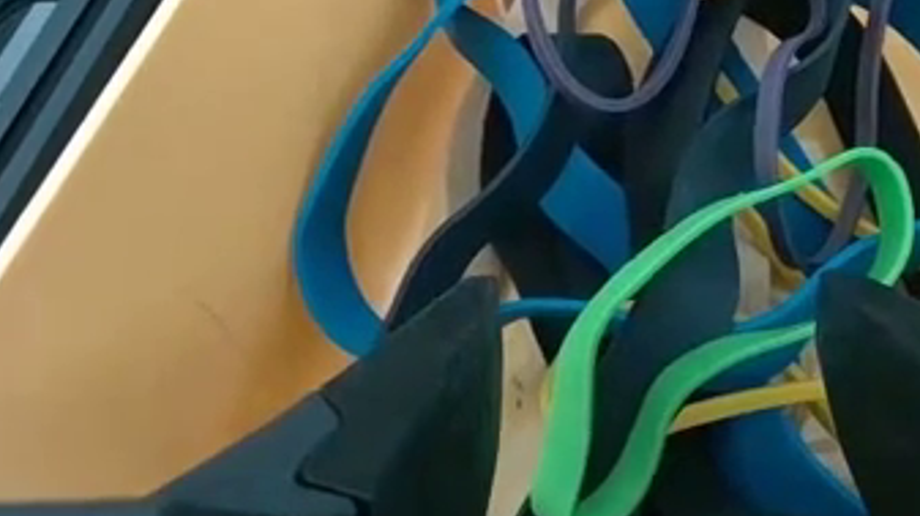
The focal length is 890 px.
Q: What would it take, sideways and vertically, for the arm to point at the bin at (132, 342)?
A: Correction is 80 millimetres to the left and 22 millimetres down.
Q: Work out how far the bin is from the camera's viewpoint.
A: I'd say 140 millimetres.
